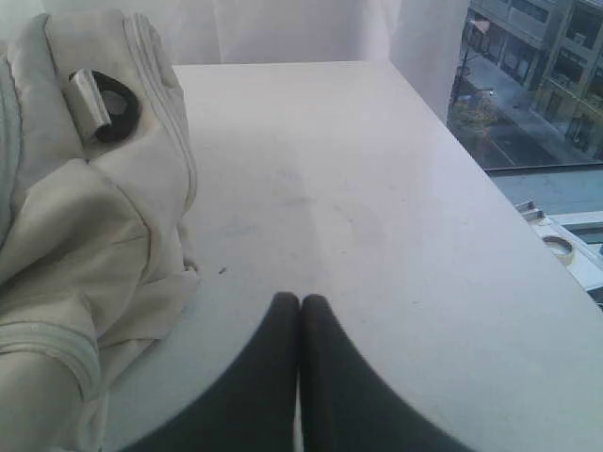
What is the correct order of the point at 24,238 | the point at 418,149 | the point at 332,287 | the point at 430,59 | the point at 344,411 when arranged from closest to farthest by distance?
the point at 344,411 < the point at 24,238 < the point at 332,287 < the point at 418,149 < the point at 430,59

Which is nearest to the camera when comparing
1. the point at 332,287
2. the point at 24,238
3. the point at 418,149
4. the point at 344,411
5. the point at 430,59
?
the point at 344,411

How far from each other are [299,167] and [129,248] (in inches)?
10.01

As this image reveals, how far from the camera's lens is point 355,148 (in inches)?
20.03

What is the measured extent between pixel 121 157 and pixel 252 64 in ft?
1.608

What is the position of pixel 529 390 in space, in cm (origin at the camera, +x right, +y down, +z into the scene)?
(13.7, 11.0, 27.9)

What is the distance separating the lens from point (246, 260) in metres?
0.365

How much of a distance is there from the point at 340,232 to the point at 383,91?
310mm

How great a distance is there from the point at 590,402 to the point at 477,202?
0.198 m

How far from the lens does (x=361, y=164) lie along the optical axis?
482 millimetres

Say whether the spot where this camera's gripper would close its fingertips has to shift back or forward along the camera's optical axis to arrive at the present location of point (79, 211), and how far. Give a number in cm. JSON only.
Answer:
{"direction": "forward", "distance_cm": 11.6}

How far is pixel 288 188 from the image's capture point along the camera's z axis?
1.462 feet

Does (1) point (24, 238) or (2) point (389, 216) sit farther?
(2) point (389, 216)

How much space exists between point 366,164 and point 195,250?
0.204 m

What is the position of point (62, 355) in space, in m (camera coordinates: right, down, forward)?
(-0.103, 0.065, 0.203)

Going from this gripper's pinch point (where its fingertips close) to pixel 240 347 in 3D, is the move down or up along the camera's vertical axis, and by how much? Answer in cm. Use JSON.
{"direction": "down", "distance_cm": 5.9}

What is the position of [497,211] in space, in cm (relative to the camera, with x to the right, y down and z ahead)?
(17.9, 0.5, 42.2)

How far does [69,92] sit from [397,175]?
1.014 ft

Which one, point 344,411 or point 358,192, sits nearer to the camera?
point 344,411

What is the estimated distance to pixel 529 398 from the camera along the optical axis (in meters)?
0.275

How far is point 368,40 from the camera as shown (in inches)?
30.76

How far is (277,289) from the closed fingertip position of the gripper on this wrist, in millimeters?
223

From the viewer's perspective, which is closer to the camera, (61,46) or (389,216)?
(61,46)

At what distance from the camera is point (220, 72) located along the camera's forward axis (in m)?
0.680

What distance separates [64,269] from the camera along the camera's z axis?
236mm

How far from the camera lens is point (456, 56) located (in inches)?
31.65

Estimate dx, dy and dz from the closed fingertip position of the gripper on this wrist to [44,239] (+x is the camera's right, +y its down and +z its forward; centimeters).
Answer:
(-12.7, -1.5, 11.3)
